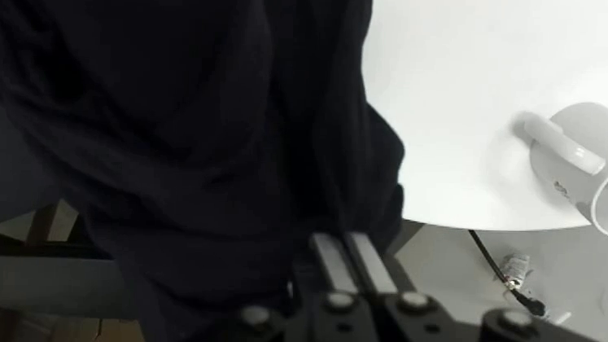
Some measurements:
how far away is the spot at pixel x=560, y=171 from the camera in this shot
(Unit: centimeters) Its depth is about 52.6 cm.
how far away is the spot at pixel x=501, y=70 from the camera in this shot
(Unit: centimeters) Its depth is about 52.5 cm.
how far away is the spot at pixel x=523, y=275 from the camera in this shot
(Unit: centimeters) Its depth is about 102.9 cm.
how far away is the spot at pixel x=518, y=246 from the camera in this shot
(Unit: centimeters) Its depth is about 109.9 cm.
